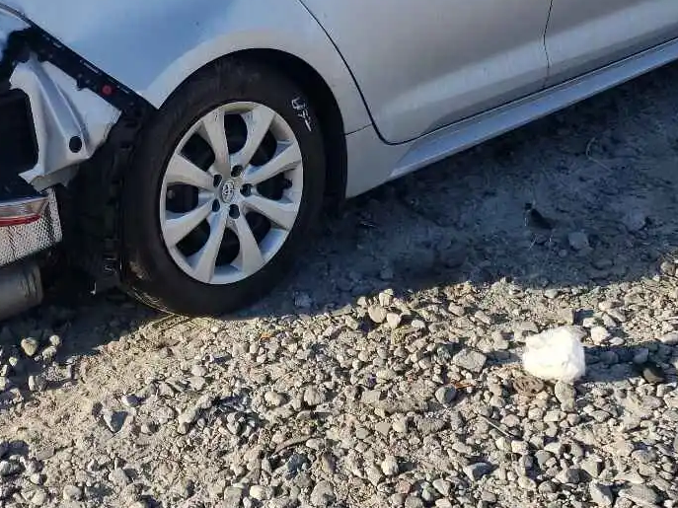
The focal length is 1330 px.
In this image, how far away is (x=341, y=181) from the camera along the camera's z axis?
13.3 feet

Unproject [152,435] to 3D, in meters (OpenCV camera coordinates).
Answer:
(-0.47, 0.45, 3.36)

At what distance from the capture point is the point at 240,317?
3.87 metres

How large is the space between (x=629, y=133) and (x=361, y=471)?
232 cm

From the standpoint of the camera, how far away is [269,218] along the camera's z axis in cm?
384

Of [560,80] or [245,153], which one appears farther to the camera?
[560,80]

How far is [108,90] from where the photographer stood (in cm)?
329

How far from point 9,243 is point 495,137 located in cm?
206

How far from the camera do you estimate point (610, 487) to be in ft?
10.4

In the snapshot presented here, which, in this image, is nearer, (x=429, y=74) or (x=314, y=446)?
(x=314, y=446)

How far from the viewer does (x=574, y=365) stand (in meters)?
3.53

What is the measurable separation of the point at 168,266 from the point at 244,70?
0.57 metres

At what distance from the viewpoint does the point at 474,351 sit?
12.1ft

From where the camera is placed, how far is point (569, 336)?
142 inches

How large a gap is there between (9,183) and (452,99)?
158cm

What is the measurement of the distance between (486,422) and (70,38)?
1.40 m

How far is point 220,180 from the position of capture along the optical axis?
12.1 ft

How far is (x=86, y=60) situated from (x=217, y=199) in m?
0.64

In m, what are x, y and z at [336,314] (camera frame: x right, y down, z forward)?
(-0.01, 0.17, 3.89)

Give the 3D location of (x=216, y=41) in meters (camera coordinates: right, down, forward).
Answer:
(-0.32, -0.56, 3.46)
